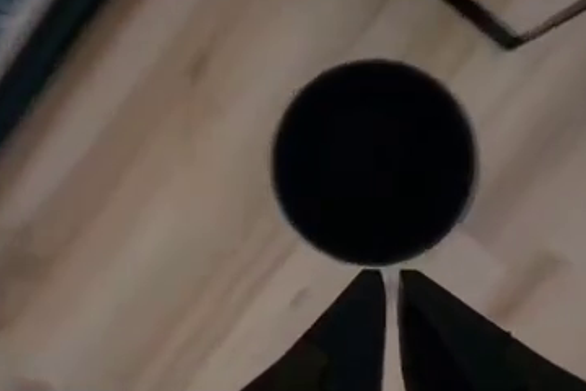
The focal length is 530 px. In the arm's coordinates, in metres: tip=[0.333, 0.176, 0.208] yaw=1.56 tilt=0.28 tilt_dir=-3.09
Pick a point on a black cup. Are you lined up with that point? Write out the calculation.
Black cup: pixel (402, 210)
Spot straight below the gripper: (385, 252)
Offset right in the image ~ 0.006 m
Offset up in the image ~ 0.014 m
Image right, in the arm's axes = (cos(yaw), sin(yaw)) = (cos(1.56), sin(1.56)) = (0.011, 1.000)
Image up, in the arm's axes = (-sin(yaw), cos(yaw)) = (-1.000, 0.011)
Move = offset right * image right + offset up * image up = 0.006 * (0.011, 1.000) + 0.014 * (-1.000, 0.011) = (-0.014, 0.006) m
New position = tip + move = (0.333, 0.176) + (-0.014, 0.006) = (0.319, 0.182) m
Distance to move = sqrt((-0.014)**2 + 0.006**2) = 0.015 m
Lined up (within 0.02 m)? 0.015 < 0.02, so yes
